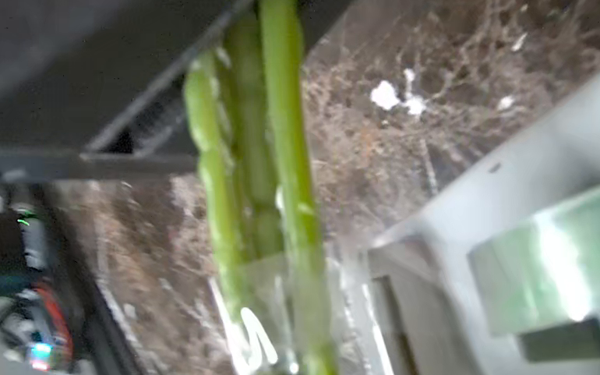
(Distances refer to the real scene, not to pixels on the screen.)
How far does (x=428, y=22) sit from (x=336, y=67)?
3.8cm

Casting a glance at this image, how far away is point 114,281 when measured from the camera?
0.340 metres

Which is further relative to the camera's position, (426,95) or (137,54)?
(426,95)

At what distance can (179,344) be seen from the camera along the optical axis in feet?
0.904

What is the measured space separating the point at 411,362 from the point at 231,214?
0.062 meters

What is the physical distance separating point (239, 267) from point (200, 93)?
21mm

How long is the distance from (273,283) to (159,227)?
232 millimetres

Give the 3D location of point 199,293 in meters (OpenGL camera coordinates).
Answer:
(-0.047, -0.049, -0.256)

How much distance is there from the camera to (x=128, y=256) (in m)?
0.318

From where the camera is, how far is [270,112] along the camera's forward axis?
0.219 feet

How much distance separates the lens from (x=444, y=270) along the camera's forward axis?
10.9cm

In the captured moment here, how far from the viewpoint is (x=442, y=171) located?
147mm

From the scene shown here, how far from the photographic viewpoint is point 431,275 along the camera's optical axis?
0.371 ft

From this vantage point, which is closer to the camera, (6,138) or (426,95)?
(6,138)

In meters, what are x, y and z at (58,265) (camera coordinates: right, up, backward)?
(-0.172, -0.054, -0.389)

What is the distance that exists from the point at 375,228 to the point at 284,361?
105 millimetres

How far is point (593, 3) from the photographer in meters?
0.114

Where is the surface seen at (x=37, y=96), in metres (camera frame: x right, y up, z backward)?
(-0.028, 0.009, -0.059)

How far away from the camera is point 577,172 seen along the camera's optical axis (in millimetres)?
76

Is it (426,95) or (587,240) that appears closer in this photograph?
(587,240)
